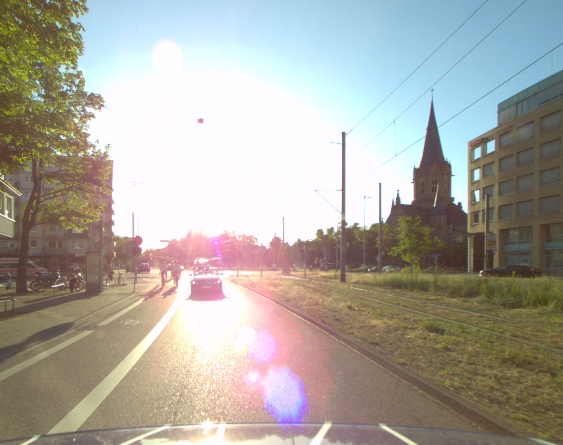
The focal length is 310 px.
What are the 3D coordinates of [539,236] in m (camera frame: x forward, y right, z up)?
(48.32, 32.80, -2.46)

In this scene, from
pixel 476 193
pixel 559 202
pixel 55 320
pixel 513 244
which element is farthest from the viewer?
pixel 476 193

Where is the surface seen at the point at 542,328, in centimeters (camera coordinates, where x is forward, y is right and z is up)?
(843, 602, -259)

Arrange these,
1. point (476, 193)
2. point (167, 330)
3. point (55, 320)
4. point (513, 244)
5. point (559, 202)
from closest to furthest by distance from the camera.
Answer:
point (167, 330), point (55, 320), point (559, 202), point (513, 244), point (476, 193)

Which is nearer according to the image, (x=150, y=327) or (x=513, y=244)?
(x=150, y=327)

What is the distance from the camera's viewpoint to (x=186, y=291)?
1765cm

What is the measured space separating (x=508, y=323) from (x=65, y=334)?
11.3m

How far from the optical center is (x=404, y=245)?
2409 cm

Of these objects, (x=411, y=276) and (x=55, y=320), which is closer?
(x=55, y=320)

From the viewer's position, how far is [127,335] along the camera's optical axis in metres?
6.87

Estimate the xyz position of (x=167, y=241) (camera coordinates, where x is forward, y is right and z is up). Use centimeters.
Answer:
(5837, -2293, -372)

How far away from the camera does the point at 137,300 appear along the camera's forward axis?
1375 centimetres

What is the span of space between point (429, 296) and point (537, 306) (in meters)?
4.10

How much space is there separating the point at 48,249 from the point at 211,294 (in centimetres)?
4779

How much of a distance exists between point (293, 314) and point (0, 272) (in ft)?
123

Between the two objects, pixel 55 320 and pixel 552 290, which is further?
pixel 552 290

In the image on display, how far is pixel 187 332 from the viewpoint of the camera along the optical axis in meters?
7.22

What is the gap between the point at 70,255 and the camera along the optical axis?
51.6 m

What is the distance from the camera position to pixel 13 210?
2406 cm

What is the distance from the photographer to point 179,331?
735 cm

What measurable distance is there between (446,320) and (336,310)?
2839 millimetres

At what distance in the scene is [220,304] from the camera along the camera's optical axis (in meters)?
12.1

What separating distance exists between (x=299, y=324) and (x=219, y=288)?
8.97 meters
